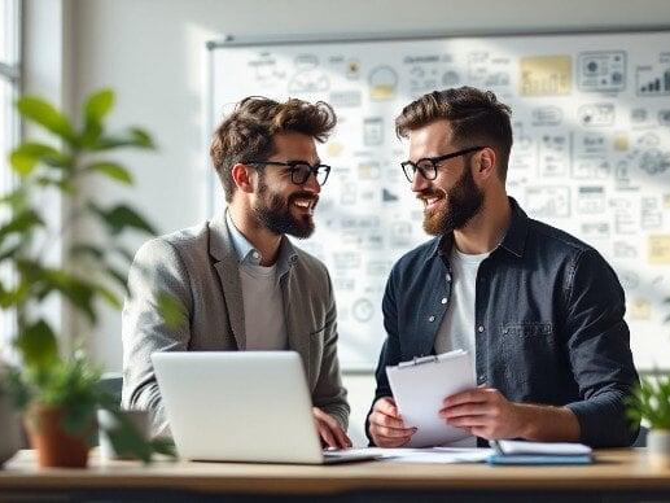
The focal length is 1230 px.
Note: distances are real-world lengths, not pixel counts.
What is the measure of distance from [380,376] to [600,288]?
64 cm

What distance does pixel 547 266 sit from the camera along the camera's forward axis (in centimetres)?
309

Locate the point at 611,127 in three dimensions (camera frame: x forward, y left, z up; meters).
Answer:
(4.92, -1.11, 0.50)

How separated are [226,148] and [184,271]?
516mm

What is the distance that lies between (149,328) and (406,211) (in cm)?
229

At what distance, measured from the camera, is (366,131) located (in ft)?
16.7

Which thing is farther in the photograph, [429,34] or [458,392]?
[429,34]

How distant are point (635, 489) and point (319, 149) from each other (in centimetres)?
333

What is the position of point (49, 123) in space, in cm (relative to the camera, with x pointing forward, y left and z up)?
(201, 46, 21)

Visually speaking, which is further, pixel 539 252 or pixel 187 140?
pixel 187 140

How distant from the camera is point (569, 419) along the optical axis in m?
2.66

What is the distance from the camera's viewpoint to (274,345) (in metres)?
3.22

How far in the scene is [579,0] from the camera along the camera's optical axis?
16.2ft

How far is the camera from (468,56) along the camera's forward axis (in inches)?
198

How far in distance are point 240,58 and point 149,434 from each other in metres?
3.06

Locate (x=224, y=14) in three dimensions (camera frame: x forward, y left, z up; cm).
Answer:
(522, 47, 100)

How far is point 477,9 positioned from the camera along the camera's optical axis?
5.03 meters

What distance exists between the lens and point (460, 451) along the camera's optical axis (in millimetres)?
2501

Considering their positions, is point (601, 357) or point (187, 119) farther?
point (187, 119)

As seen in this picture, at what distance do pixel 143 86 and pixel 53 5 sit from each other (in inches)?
20.0

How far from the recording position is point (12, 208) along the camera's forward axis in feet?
6.58

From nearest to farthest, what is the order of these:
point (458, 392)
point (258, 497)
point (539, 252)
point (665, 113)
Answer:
point (258, 497) < point (458, 392) < point (539, 252) < point (665, 113)

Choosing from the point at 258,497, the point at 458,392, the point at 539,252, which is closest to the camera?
the point at 258,497
